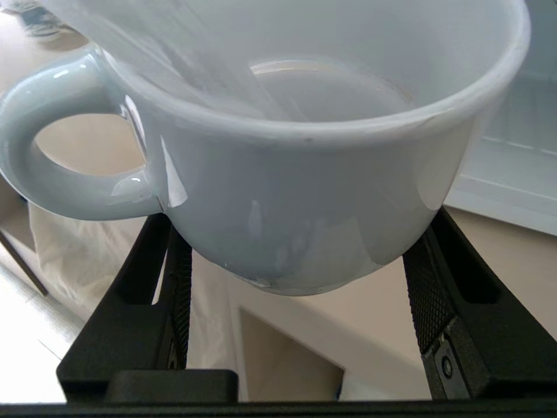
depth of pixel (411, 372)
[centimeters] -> 27.4 centimeters.
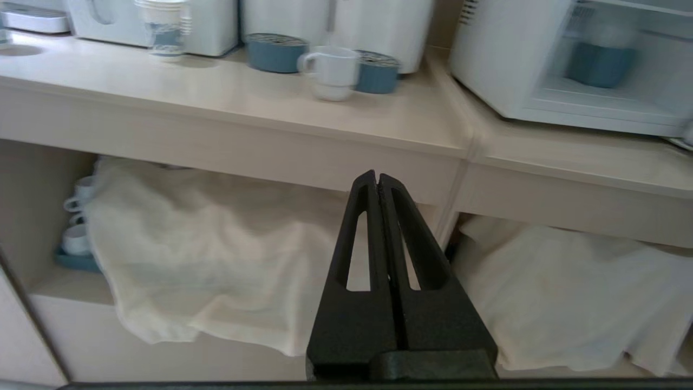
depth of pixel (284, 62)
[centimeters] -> 67.2 centimeters.
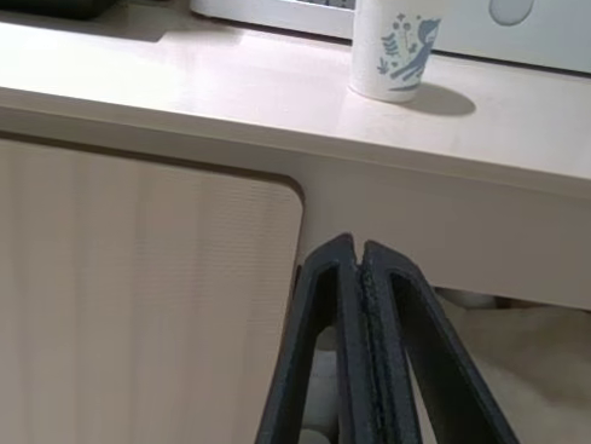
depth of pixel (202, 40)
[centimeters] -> 67.1 centimeters.
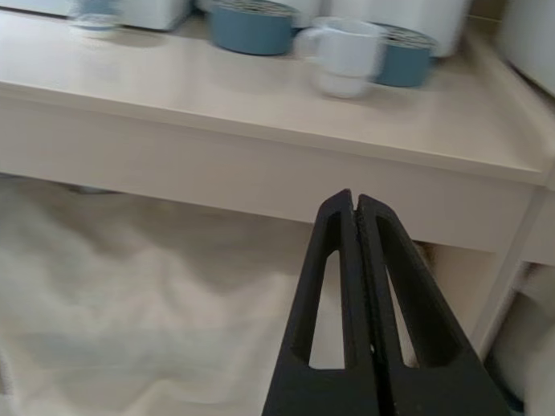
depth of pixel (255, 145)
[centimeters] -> 51.7 centimeters.
